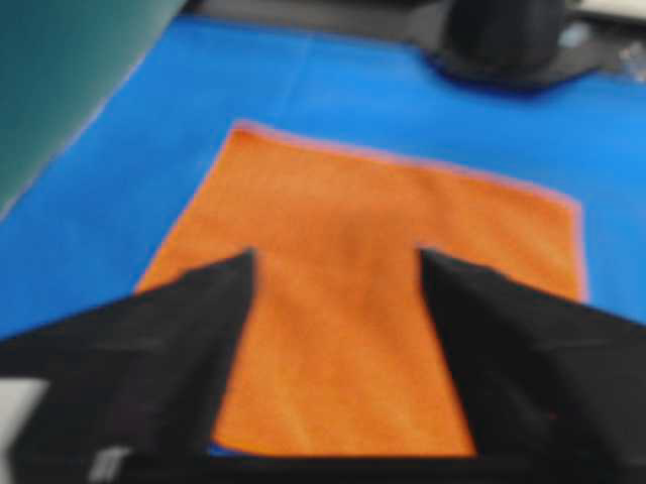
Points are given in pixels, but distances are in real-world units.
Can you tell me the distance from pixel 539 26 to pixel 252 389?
48.7cm

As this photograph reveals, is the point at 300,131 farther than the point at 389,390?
Yes

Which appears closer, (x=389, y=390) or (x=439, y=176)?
(x=389, y=390)

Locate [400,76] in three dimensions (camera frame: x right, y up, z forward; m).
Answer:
(0.092, 0.167, 0.664)

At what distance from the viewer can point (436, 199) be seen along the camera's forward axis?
0.517m

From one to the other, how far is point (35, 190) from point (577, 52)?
1.875ft

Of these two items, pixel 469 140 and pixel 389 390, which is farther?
pixel 469 140

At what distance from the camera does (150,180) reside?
1.709 feet

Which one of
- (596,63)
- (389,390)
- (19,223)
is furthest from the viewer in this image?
(596,63)

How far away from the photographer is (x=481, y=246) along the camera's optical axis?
1.566ft

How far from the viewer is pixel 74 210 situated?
49.1cm

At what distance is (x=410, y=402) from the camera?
0.378 metres

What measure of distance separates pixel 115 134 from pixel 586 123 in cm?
43.9

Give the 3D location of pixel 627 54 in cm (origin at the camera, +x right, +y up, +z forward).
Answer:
(35.6, 20.7, 72.0)

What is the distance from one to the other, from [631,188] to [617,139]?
2.96 inches

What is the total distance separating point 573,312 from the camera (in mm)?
101

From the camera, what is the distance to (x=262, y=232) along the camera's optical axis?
0.477 meters

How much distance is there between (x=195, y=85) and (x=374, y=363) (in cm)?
36.5

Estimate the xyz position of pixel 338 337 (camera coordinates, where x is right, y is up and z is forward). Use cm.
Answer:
(1.7, -6.3, 40.5)

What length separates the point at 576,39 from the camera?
2.383ft

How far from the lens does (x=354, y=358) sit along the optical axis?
395mm

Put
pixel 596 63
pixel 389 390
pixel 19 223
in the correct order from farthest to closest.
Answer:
pixel 596 63, pixel 19 223, pixel 389 390

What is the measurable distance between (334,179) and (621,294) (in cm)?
23.2
